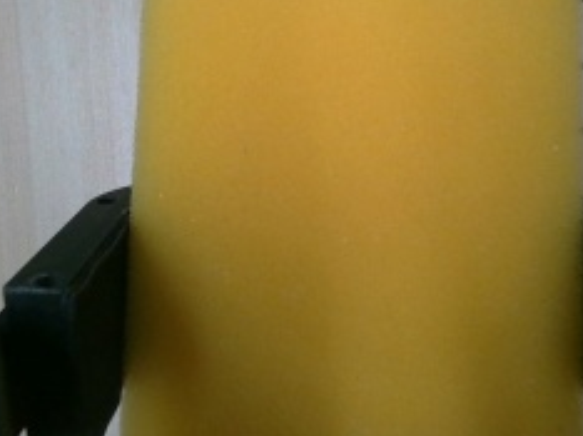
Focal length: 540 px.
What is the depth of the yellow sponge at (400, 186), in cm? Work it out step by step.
Actual size ≈ 6.0 cm
Opposite edges: (133, 186), (581, 186)
Size in pixels = 581 - 133 = 448 px
Distance = focal length × actual size / size in pixels = 540 × 6.0 / 448 = 7.2 cm
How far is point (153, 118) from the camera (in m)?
0.073
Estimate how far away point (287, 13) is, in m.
0.071
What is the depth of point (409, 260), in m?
0.069
